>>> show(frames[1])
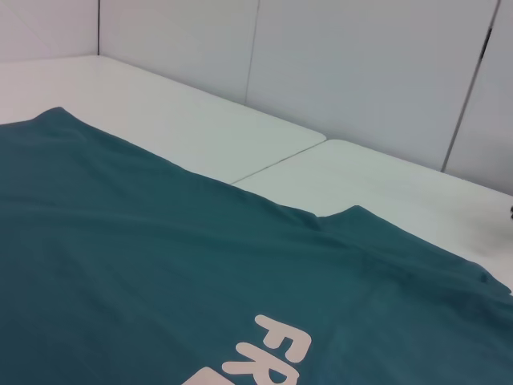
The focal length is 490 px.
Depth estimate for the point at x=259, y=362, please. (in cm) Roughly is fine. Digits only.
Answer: 34
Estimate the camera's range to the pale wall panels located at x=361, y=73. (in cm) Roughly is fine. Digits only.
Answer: 81
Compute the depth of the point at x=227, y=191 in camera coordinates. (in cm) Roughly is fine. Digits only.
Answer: 58
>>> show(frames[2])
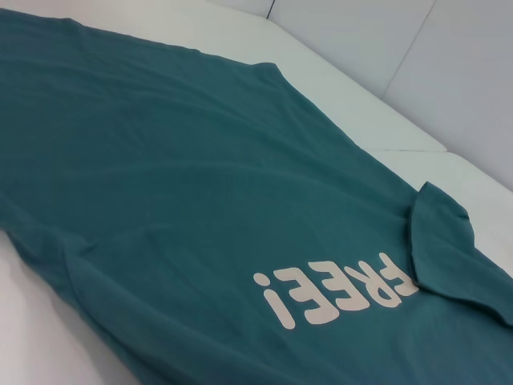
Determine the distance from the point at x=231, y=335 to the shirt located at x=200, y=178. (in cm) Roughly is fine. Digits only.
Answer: 18
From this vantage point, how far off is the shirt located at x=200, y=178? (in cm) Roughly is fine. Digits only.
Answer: 45
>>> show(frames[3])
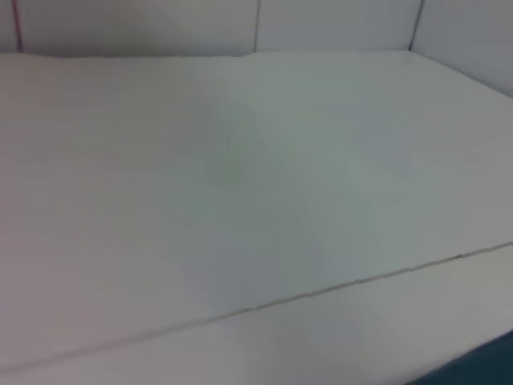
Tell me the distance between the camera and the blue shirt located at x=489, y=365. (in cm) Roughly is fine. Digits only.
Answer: 35
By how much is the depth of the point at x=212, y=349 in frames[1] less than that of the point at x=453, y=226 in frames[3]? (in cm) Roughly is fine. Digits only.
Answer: 15
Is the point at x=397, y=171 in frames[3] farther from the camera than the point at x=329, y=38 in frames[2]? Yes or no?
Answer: No
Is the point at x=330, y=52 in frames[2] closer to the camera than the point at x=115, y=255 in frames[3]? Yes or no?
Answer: No
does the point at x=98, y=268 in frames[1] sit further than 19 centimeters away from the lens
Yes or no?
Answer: Yes
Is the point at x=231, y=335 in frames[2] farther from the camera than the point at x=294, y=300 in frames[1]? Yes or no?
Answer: No
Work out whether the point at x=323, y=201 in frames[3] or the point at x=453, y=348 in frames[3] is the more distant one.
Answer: point at x=323, y=201 in frames[3]
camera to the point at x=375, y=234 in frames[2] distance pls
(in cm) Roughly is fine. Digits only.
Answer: 49
